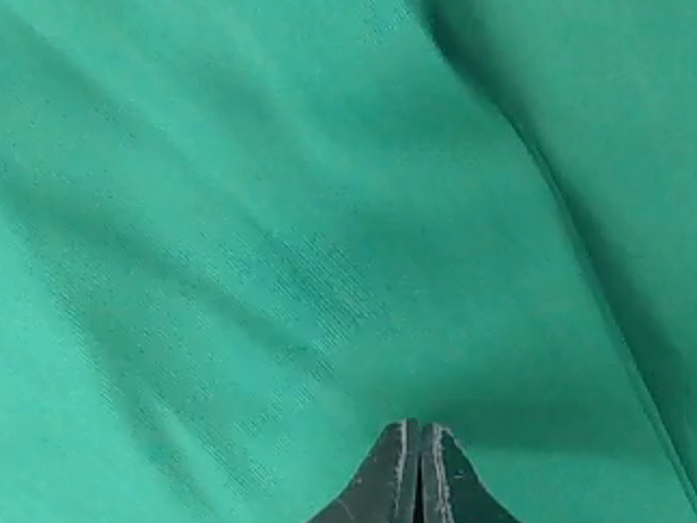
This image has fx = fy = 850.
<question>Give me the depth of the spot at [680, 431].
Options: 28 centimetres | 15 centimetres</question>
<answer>15 centimetres</answer>
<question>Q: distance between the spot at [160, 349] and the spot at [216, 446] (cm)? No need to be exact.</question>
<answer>3 centimetres</answer>
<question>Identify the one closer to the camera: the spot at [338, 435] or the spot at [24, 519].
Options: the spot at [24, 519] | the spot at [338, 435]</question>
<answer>the spot at [338, 435]</answer>
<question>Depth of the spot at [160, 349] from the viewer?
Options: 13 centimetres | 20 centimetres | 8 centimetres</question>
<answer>20 centimetres</answer>
